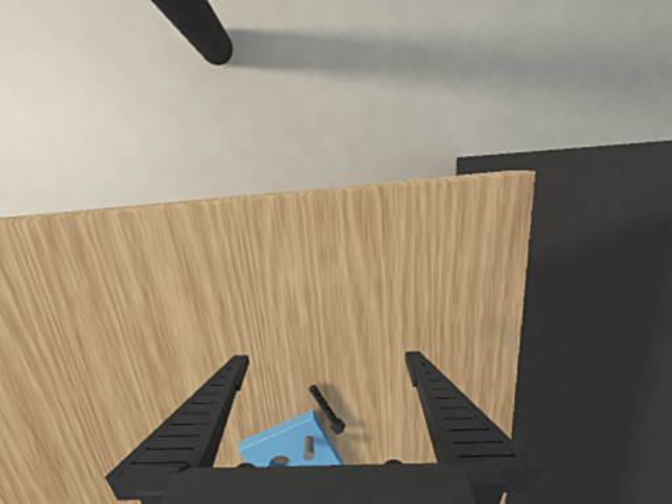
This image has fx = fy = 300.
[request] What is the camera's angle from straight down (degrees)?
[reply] 16
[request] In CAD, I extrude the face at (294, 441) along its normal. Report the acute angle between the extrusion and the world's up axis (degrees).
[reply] 0
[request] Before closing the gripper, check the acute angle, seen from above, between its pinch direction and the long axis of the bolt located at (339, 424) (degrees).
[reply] 64
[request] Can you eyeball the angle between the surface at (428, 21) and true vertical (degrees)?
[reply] 90
